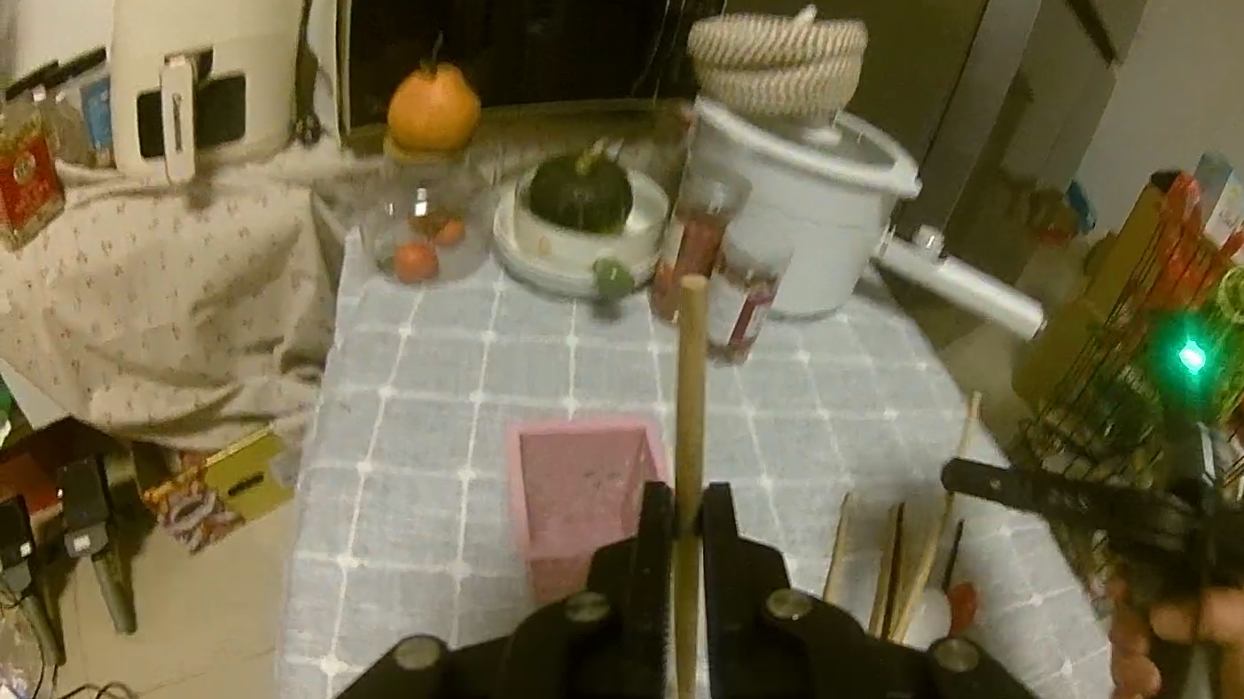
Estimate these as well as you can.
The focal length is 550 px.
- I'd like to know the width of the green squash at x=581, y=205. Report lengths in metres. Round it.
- roughly 0.10 metres
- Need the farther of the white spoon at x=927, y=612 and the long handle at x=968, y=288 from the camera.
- the long handle
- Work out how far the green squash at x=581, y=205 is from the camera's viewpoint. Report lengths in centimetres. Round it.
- roughly 46 centimetres
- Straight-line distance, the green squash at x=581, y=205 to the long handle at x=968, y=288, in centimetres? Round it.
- roughly 40 centimetres
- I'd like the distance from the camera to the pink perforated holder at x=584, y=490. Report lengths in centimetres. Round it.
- roughly 31 centimetres
